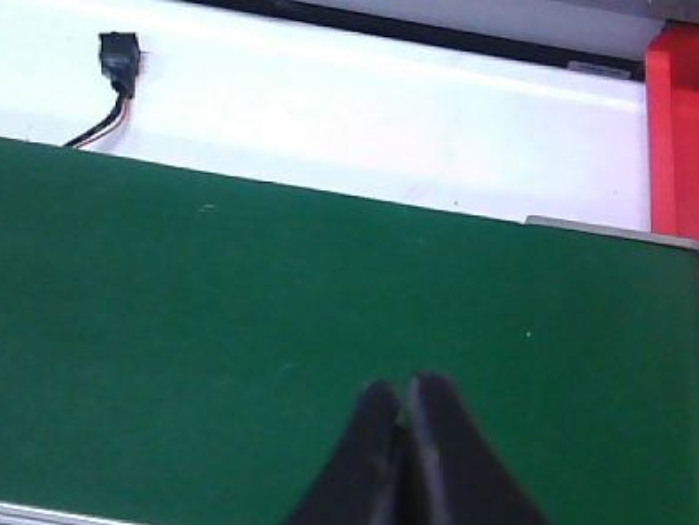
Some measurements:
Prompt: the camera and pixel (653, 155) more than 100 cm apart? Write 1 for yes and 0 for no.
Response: 0

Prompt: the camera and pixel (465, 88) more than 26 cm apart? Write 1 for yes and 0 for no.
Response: 1

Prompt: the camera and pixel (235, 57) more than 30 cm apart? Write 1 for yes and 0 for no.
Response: 1

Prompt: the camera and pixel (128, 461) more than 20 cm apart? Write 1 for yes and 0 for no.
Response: 1

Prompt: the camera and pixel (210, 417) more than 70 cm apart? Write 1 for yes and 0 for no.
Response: 0

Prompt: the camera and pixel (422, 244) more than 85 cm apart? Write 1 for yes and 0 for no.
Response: 0

